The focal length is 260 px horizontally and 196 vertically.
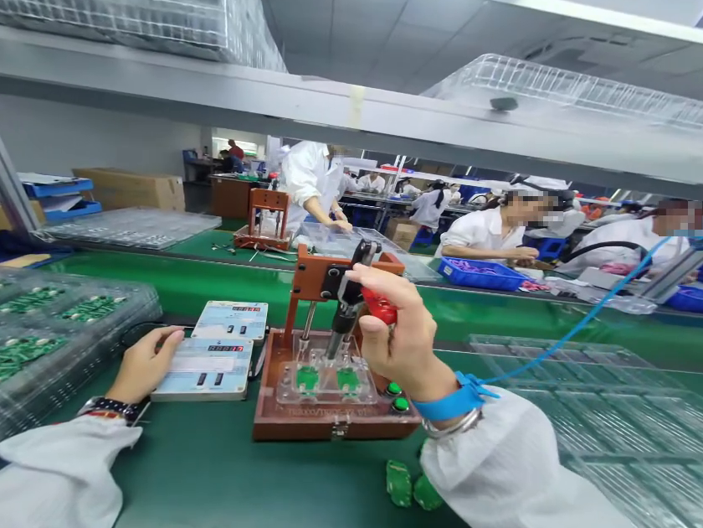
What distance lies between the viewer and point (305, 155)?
122.9 cm

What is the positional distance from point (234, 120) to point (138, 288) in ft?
1.39

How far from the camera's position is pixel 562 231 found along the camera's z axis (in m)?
5.56

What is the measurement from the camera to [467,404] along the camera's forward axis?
8.34 inches

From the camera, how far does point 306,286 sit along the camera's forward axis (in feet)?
0.99

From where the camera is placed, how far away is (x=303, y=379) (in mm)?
316

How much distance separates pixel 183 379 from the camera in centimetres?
32.2

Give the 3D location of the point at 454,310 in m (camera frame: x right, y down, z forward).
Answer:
(0.572, 0.351, 1.533)

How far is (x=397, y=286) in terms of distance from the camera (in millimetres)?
178

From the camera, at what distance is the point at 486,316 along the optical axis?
148.2 cm

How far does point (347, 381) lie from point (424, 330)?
210 millimetres

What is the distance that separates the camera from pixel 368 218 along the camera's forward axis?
5.47 metres

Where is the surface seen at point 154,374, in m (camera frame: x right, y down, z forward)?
(-0.250, 0.185, 0.295)

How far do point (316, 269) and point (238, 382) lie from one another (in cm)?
24.2

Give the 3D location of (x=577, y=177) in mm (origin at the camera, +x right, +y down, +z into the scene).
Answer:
(494, -251, 653)

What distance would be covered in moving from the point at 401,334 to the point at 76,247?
103.9 centimetres
